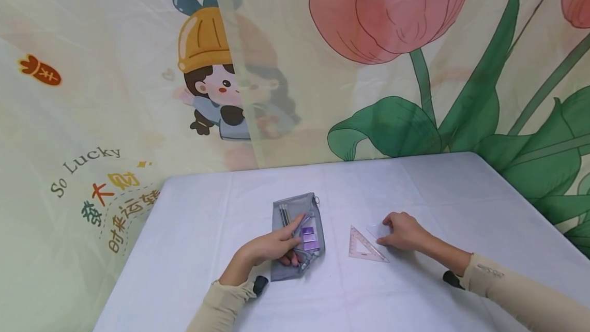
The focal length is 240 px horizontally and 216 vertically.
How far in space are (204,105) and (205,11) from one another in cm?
22.4

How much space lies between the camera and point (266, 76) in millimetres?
519

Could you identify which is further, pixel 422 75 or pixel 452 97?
pixel 452 97

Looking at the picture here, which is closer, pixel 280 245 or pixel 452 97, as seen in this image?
pixel 280 245

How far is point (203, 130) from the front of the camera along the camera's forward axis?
2.159ft

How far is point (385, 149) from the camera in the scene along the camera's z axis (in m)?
0.729

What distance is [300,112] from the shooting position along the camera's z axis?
597 mm

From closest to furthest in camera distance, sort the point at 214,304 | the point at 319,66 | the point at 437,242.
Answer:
the point at 214,304, the point at 437,242, the point at 319,66

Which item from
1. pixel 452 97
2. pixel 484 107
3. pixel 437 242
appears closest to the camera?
pixel 437 242

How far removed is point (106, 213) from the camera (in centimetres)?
65.4

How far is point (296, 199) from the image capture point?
0.646 meters

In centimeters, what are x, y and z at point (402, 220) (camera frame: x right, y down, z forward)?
(23.0, 13.0, 51.8)

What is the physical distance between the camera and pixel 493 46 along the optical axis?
499mm

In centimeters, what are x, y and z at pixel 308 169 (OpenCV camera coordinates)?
(4.4, 1.3, 77.4)

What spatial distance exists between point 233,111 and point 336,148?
31.2 cm

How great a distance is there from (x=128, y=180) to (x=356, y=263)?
0.635 m

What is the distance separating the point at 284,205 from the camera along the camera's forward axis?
651 millimetres

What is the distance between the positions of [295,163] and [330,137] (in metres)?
0.152

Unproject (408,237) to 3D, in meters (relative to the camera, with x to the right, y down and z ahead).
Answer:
(0.222, 0.157, 0.473)

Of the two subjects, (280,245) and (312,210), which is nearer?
(280,245)

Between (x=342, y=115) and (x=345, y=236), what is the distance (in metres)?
0.331

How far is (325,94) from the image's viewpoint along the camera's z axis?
1.839ft

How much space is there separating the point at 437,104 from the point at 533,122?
9.84 inches
